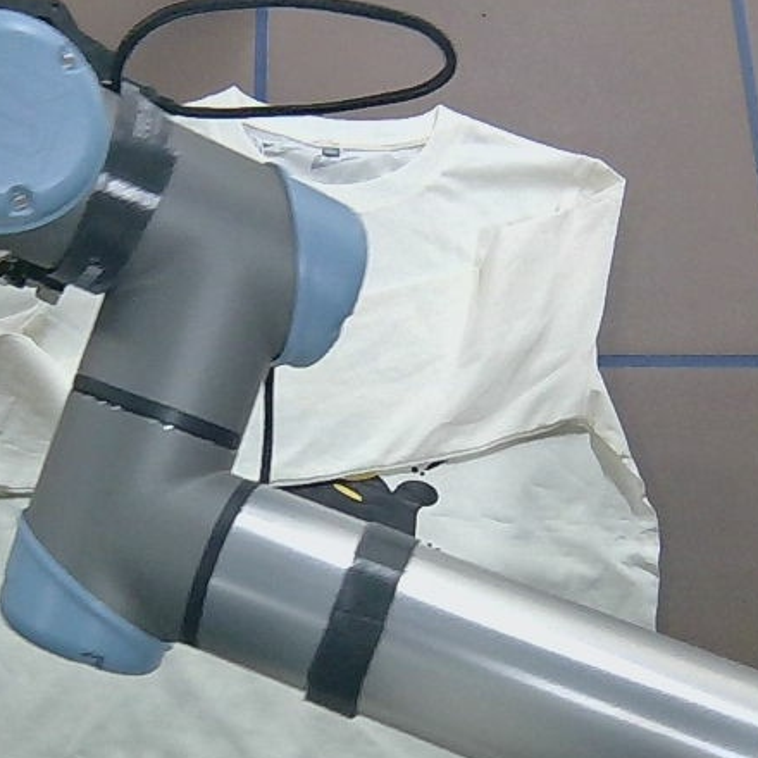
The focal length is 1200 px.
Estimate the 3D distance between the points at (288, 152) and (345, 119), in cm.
5.8
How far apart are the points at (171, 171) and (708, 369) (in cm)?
56.7
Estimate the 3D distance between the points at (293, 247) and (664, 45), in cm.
68.0
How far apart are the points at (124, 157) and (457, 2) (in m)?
0.677
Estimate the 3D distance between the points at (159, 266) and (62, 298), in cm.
46.1
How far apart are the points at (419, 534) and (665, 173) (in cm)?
37.6
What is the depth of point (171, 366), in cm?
47.2
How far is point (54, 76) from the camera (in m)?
0.423
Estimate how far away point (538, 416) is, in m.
0.880
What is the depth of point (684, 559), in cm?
85.1
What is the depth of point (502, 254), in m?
0.902
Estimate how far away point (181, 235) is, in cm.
46.6
